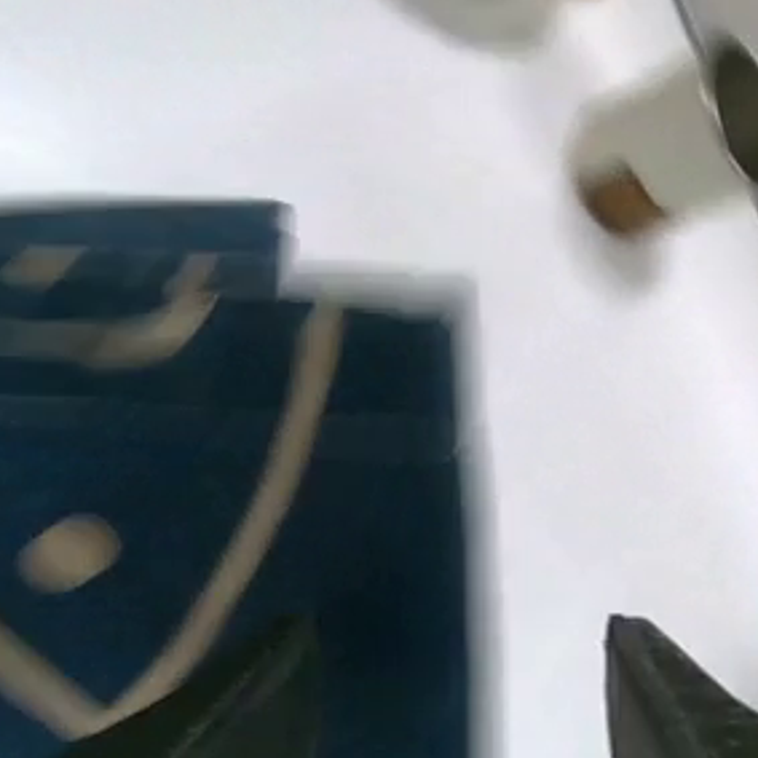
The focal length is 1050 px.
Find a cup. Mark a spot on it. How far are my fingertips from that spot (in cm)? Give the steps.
Where the fingertips would meet: at (459, 636), depth ≈ 14.9 cm
Cup: at (697, 137), depth ≈ 47.7 cm
Ahead = object depth - fingertip depth = 47.7 - 14.9 = 32.8 cm
Right of the fingertips ≈ 9.6 cm
Down from the fingertips ≈ -19.2 cm
Total distance = √(ahead² + right² + down²) = √(32.8² + 9.6² + (-19.2)²) = 39.2 cm
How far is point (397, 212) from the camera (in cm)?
42.9
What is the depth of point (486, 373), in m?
0.45
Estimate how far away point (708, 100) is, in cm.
47.2
